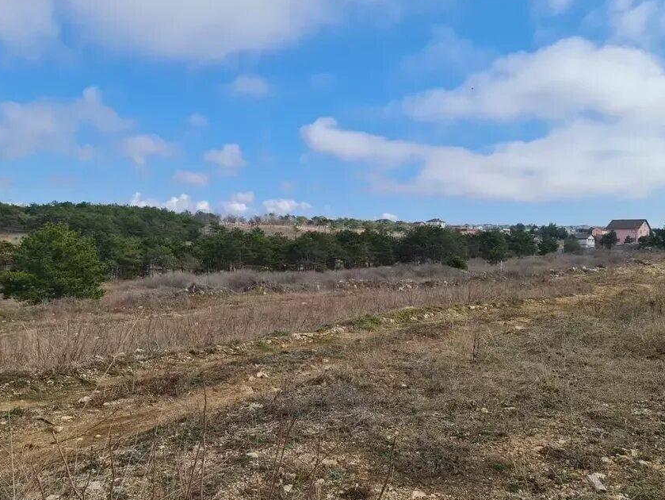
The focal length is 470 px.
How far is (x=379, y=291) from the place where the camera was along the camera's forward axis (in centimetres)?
1982

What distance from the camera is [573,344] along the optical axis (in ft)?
26.0

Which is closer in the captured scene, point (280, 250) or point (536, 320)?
point (536, 320)

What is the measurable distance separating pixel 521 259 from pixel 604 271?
1451cm

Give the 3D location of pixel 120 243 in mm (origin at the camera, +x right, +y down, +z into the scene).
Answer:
(-19795, -586, 43841)

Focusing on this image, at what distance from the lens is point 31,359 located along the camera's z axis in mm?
6840

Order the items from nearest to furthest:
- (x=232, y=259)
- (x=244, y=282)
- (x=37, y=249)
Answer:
(x=37, y=249) → (x=244, y=282) → (x=232, y=259)

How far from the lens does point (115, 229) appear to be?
59031 millimetres

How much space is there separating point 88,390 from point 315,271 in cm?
2898

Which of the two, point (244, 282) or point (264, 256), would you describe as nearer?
point (244, 282)

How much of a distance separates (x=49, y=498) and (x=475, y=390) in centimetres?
433

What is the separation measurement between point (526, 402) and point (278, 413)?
2666mm

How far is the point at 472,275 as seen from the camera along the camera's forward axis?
27.2 meters

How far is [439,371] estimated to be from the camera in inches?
256

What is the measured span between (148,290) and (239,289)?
519cm

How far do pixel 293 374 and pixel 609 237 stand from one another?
7559 centimetres

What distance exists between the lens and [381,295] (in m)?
17.0

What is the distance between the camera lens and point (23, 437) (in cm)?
440

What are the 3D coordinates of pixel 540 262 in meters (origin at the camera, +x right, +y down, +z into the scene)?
(15.53, 0.96, 35.74)

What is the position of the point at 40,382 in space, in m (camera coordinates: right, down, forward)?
(-3.95, 1.79, 6.28)

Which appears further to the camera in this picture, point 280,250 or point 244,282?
point 280,250

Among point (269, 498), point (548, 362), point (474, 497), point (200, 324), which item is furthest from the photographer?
point (200, 324)

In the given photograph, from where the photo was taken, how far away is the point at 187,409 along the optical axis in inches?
197
